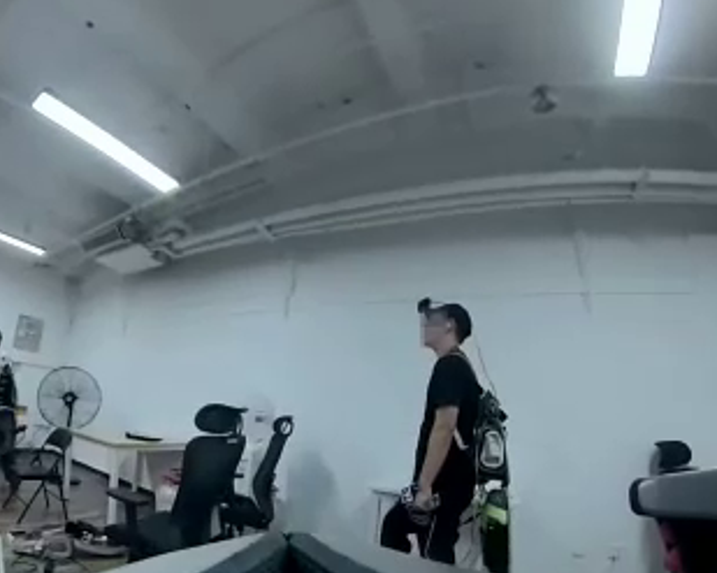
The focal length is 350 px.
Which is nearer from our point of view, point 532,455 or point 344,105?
point 532,455

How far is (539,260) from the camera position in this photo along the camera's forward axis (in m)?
2.775

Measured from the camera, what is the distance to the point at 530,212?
2959 millimetres

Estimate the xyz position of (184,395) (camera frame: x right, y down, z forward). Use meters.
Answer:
(-1.892, 1.161, 3.370)

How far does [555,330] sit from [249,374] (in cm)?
267.5

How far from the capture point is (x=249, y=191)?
3.497m

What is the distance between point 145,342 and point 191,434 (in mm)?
1519

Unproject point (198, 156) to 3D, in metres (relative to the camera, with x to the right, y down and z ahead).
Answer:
(-1.574, -1.402, 3.355)

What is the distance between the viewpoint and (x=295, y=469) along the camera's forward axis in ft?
8.851

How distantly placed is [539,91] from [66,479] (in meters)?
4.899

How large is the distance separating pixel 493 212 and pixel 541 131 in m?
0.833

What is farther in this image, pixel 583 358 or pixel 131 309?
pixel 131 309

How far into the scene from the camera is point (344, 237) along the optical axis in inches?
136.06

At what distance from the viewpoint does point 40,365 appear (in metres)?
4.109

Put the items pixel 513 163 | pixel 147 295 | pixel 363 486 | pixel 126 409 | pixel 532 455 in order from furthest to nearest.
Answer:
pixel 147 295
pixel 126 409
pixel 513 163
pixel 363 486
pixel 532 455

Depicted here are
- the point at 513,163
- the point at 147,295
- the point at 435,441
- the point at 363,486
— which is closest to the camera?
the point at 435,441

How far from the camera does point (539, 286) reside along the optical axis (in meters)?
2.696

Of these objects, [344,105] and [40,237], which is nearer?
[344,105]

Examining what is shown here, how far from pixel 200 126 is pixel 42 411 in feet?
12.108

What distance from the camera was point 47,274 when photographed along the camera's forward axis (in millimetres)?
4454

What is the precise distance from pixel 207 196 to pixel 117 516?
3.400 m

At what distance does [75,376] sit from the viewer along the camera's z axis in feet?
10.745

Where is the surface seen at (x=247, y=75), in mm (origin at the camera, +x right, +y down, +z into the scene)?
(-841, -1806, 2720)
